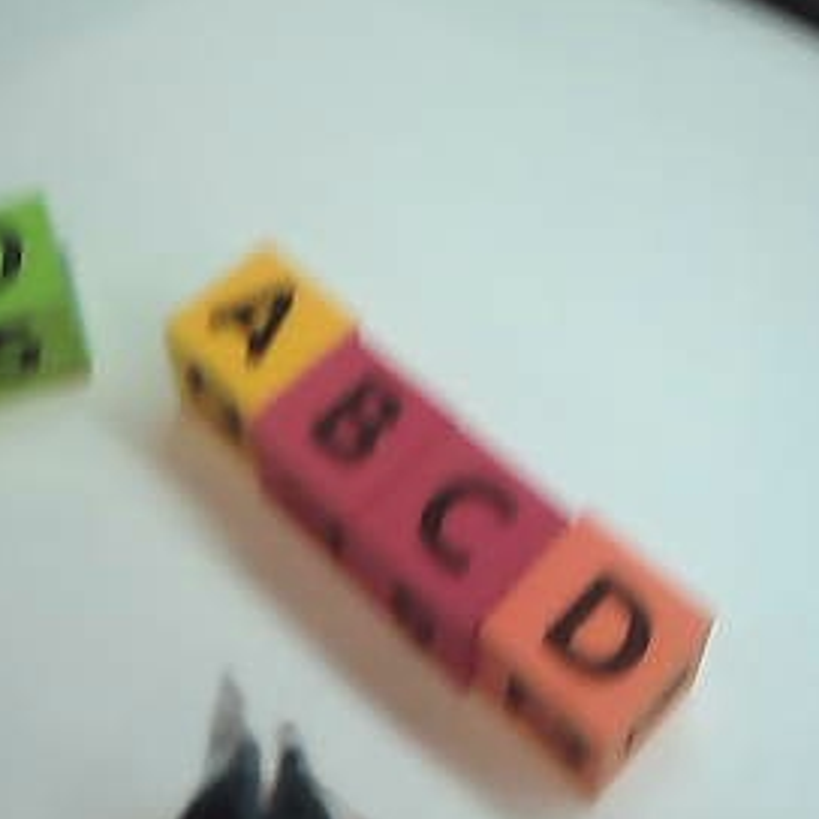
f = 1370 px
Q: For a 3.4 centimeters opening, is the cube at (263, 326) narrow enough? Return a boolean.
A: False
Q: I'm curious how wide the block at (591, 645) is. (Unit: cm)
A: 5.5
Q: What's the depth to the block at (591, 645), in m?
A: 0.401
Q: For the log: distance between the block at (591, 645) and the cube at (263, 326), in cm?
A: 15.4
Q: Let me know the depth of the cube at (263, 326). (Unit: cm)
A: 47.3
